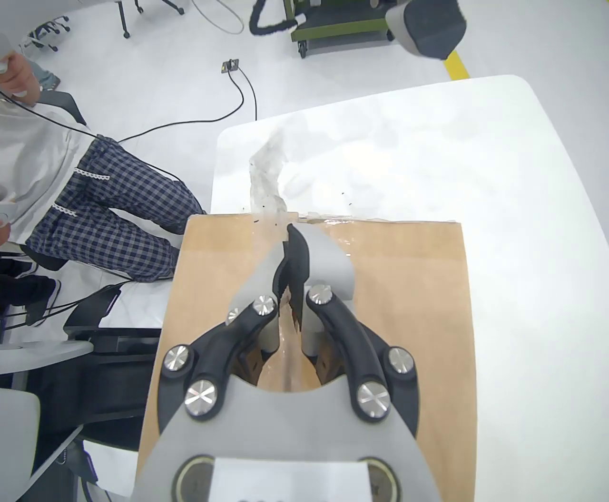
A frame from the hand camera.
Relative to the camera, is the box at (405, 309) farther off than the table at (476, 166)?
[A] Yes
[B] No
B
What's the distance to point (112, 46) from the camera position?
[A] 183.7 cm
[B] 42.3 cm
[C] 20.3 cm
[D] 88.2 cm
A
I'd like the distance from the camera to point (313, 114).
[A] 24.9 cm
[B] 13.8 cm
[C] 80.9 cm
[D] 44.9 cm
D
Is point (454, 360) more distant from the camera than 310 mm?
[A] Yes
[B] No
B
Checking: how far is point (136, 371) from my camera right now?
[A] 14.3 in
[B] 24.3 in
B
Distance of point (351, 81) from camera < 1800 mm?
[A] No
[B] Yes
B
